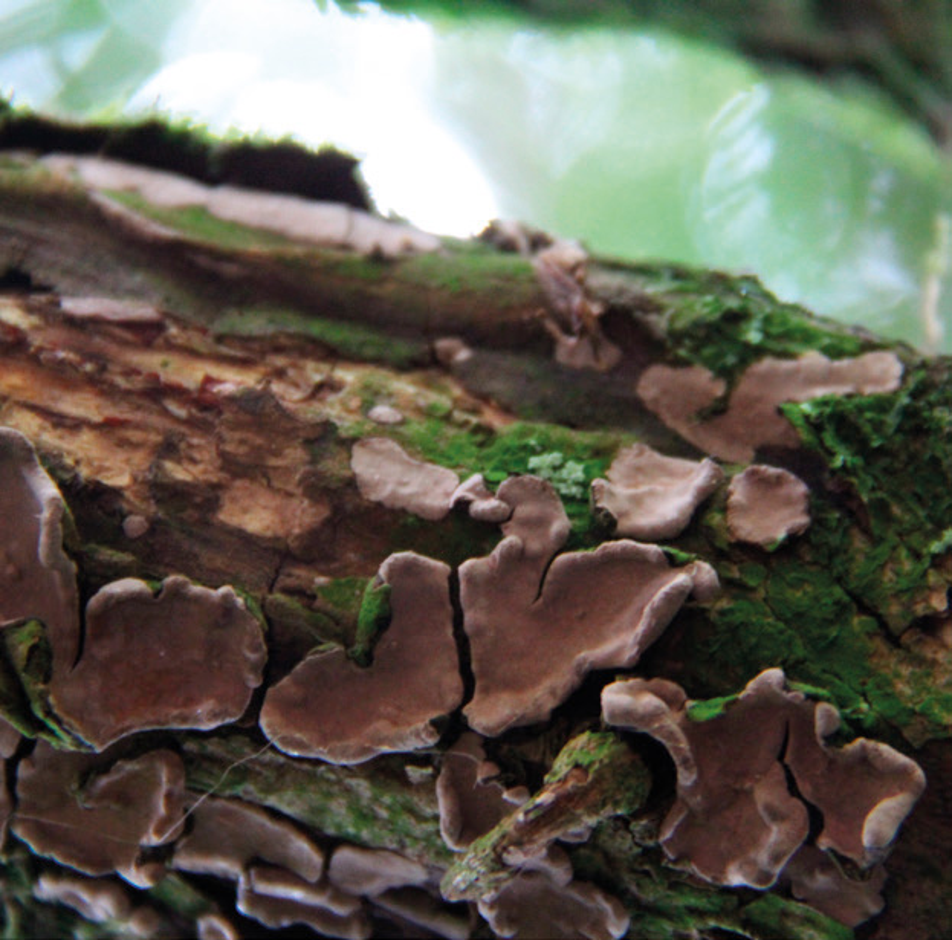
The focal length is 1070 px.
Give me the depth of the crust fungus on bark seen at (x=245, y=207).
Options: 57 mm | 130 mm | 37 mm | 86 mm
130 mm
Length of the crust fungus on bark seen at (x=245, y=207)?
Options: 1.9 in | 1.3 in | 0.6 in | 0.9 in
1.9 in
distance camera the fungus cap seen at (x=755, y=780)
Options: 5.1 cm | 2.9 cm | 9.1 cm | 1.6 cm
9.1 cm
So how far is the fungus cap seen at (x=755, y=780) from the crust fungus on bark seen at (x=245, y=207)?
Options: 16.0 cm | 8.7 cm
8.7 cm
